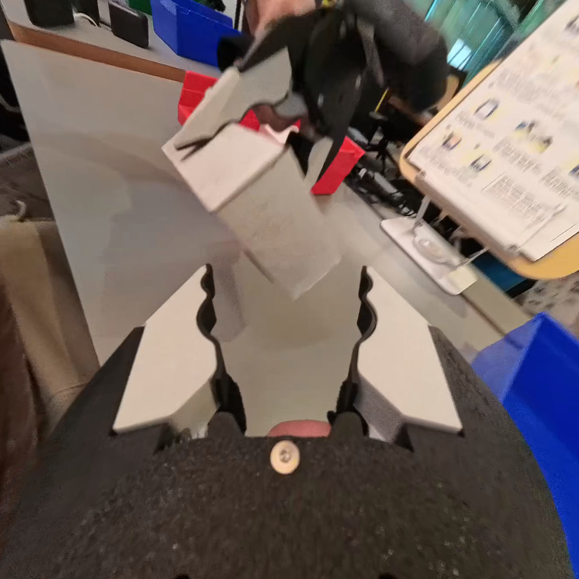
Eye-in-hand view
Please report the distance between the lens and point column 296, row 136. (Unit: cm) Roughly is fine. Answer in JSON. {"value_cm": 25}
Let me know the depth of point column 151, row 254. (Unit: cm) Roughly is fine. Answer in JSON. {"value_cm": 28}
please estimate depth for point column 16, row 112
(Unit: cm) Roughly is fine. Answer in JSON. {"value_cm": 93}
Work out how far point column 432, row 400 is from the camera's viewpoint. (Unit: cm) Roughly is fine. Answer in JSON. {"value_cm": 6}
